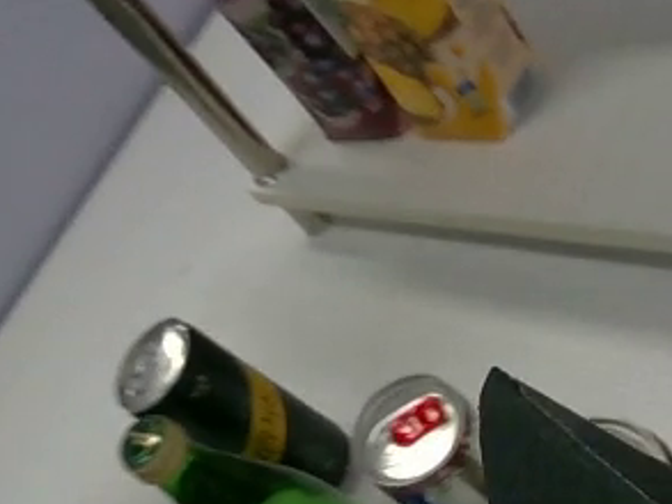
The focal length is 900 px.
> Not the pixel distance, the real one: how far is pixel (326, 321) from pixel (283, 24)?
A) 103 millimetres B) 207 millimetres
B
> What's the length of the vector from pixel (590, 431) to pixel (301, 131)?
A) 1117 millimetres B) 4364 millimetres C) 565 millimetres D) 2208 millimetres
C
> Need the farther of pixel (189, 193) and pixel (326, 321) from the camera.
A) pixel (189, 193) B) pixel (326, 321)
A
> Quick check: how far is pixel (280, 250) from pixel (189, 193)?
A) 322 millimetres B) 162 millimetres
B
